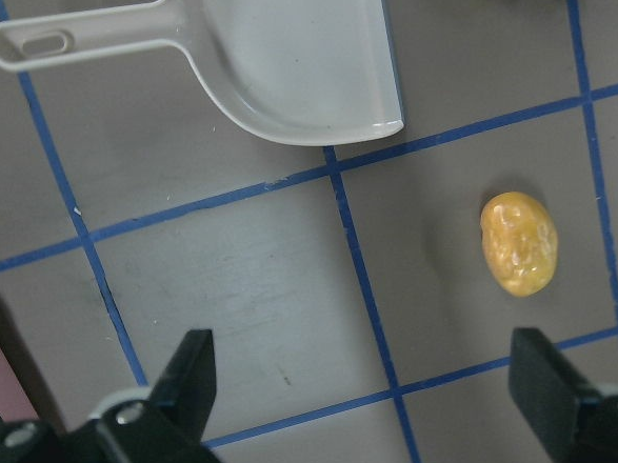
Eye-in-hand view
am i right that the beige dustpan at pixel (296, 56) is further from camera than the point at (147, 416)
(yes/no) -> yes
